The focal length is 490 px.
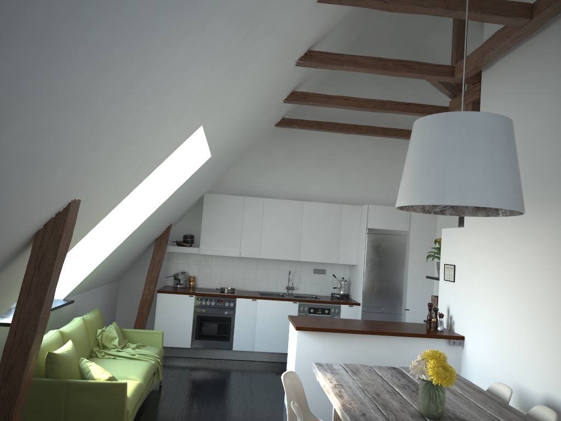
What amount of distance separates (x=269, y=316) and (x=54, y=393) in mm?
3769

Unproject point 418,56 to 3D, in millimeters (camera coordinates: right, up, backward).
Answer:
(2106, 2357, -7425)

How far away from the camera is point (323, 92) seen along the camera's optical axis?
7.99 meters

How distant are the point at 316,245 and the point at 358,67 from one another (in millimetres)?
3187

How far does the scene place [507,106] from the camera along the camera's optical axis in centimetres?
435

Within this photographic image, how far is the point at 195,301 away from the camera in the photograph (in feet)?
22.5

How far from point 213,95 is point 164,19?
146cm

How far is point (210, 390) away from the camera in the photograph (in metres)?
5.47

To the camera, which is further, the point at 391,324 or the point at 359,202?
the point at 359,202

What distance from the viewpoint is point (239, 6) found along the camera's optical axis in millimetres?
2492

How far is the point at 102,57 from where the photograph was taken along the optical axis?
1.82 metres

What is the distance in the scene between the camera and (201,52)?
8.50 ft

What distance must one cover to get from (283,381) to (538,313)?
2008 millimetres

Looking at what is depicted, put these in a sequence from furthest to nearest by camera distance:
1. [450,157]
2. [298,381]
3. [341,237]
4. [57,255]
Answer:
[341,237], [298,381], [57,255], [450,157]

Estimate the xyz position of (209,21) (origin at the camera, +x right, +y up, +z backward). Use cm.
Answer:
(-34, 91, -234)

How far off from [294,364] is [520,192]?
2881 mm

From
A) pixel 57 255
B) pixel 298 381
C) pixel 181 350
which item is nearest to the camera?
pixel 57 255

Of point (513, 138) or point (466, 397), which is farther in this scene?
point (466, 397)

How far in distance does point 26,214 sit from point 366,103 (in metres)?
4.65

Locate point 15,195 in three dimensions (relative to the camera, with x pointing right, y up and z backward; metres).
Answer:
(-1.19, 0.07, -2.18)

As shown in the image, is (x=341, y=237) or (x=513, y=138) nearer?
(x=513, y=138)

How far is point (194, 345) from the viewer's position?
6.83 metres

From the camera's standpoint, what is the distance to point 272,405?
16.7 feet
